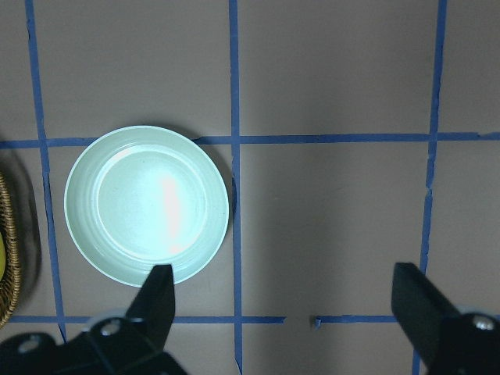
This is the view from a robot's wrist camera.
Query: Align with the plate at pixel [146, 205]: left or right?
Result: left
Query: How far ahead along the tool axis is the plate at pixel [146, 205] from the TCP in millimeters?
Result: 287 millimeters
